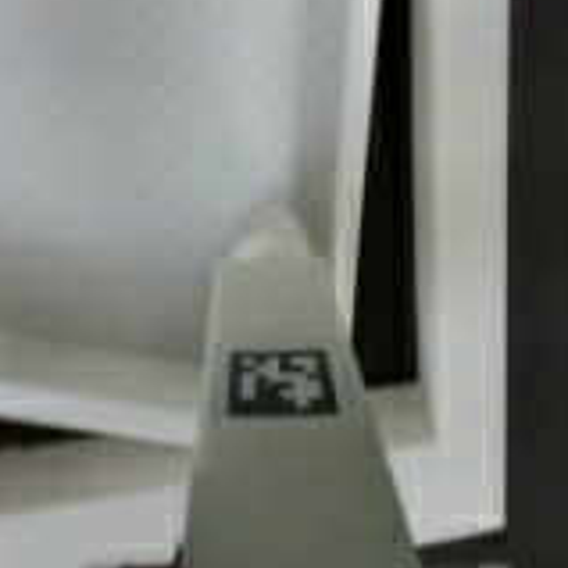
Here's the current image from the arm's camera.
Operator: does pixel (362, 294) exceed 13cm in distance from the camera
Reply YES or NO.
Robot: YES
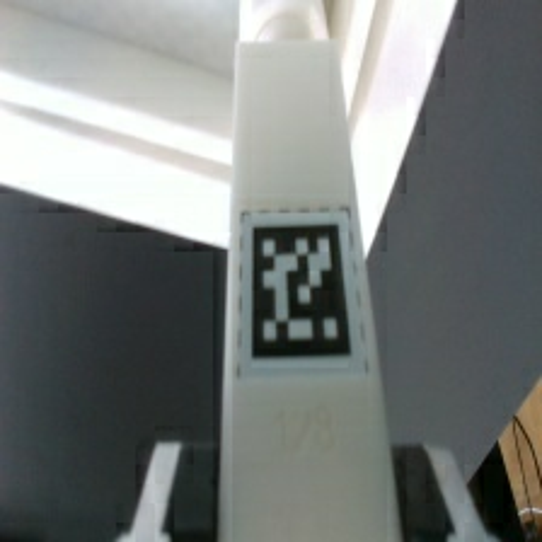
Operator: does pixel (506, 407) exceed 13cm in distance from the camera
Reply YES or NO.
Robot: YES
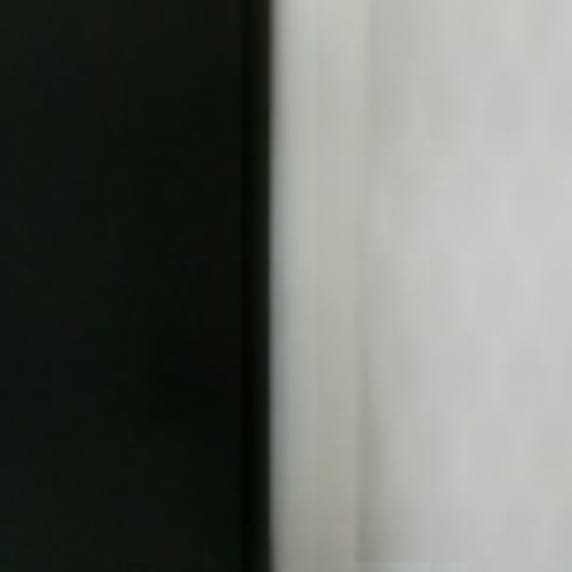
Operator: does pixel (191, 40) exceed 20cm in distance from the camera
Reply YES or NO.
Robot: NO
